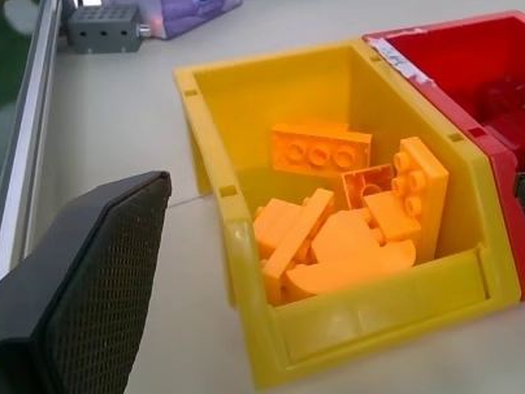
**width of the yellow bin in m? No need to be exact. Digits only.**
0.11

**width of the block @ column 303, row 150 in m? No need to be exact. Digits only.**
0.03

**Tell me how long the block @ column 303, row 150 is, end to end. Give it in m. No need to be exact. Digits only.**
0.06

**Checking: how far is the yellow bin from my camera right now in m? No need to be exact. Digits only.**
0.32

